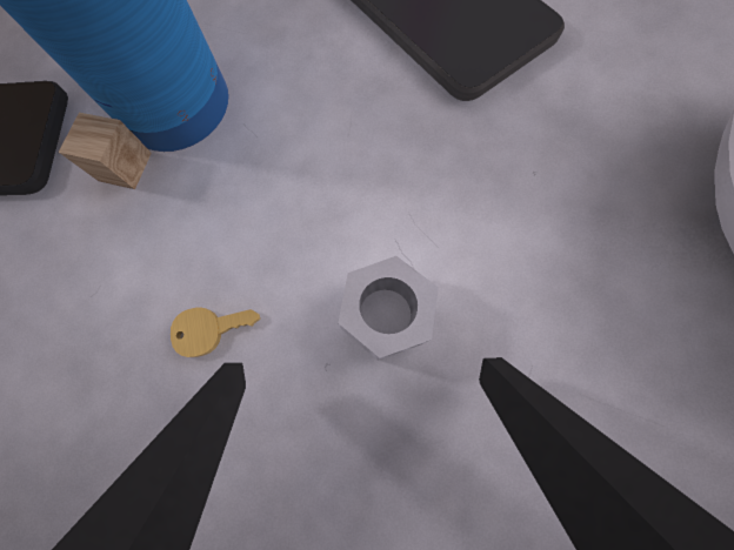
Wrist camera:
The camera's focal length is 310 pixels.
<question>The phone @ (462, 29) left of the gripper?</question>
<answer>No</answer>
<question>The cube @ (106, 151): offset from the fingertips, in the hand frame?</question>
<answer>Left 4.9 inches, up 3.4 inches, forward 2.7 inches</answer>
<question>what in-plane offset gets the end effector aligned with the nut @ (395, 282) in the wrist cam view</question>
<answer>Right 0.6 inches, up 1.2 inches</answer>
